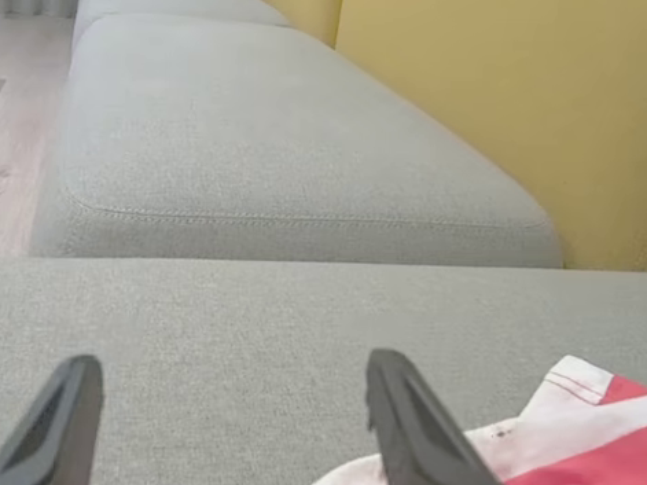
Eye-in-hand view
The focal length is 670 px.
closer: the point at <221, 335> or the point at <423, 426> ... The point at <423, 426>
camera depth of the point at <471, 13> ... 109 cm
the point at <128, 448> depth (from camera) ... 27 cm
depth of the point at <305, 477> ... 28 cm
